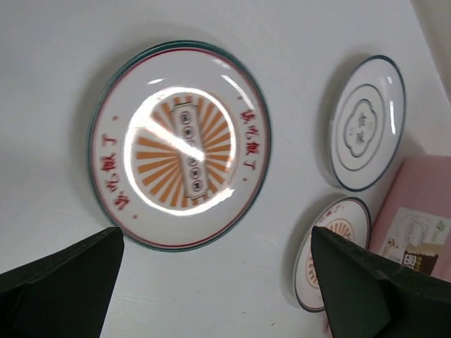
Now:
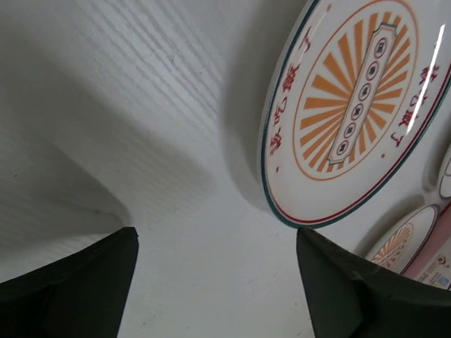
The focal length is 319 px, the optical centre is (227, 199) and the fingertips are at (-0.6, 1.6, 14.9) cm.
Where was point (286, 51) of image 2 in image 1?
[88, 154]
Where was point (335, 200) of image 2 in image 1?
[216, 221]
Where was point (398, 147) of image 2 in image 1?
[256, 170]
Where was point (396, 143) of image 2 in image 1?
[251, 168]
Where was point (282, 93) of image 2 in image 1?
[106, 173]
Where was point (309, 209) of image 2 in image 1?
[190, 234]
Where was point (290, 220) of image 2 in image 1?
[173, 248]
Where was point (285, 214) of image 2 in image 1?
[164, 245]
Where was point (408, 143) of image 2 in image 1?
[261, 164]
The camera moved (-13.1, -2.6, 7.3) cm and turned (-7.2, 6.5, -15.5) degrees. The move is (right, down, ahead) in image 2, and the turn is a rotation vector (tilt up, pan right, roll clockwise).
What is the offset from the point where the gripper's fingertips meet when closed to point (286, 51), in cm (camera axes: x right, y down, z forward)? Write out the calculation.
In image 1: (88, 154)
Lens distortion: small
With the camera's turn undone = (88, 154) rotated by (7.2, -6.5, 15.5) degrees = (62, 64)
Parallax in x = 62 - 286 = -224 px
Pixels from centre = 62 - 227 = -165 px
Depth = (focal length * move right - pixels from centre * move ahead) / parallax = (319 * (-13.1) - (-165) * 7.3) / (-224) = (-4178.9 - (-1204.5)) / (-224) = -2974.4 / (-224) = 13.3 cm
Right of the camera = (x - centre x) * depth / focal length = (286 - 227) * 13.3 / 319 = 2.5 cm
Down from the camera = (y - centre y) * depth / focal length = (51 - 199) * 13.3 / 319 = -6.2 cm
Offset = (right, down, depth) - fingertips = (2.5, -6.2, 13.3) - (-0.6, 1.6, 14.9) = (3.1, -7.8, -1.6) cm
Is that point where the fingertips would close? no
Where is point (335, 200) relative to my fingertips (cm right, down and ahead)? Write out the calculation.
In image 1: (216, 221)
Lens distortion: small
With the camera's turn undone = (216, 221) rotated by (7.2, -6.5, 15.5) degrees = (180, 173)
Parallax in x = 180 - 335 = -155 px
Pixels from centre = 180 - 227 = -47 px
Depth = (focal length * move right - pixels from centre * move ahead) / parallax = (319 * (-13.1) - (-47) * 7.3) / (-155) = (-4178.9 - (-343.1)) / (-155) = -3835.8 / (-155) = 24.7 cm
Right of the camera = (x - centre x) * depth / focal length = (335 - 227) * 24.7 / 319 = 8.4 cm
Down from the camera = (y - centre y) * depth / focal length = (200 - 199) * 24.7 / 319 = 0.1 cm
Offset = (right, down, depth) - fingertips = (8.4, 0.1, 24.7) - (-0.6, 1.6, 14.9) = (9.0, -1.5, 9.8) cm
Is that point where the fingertips would close? no
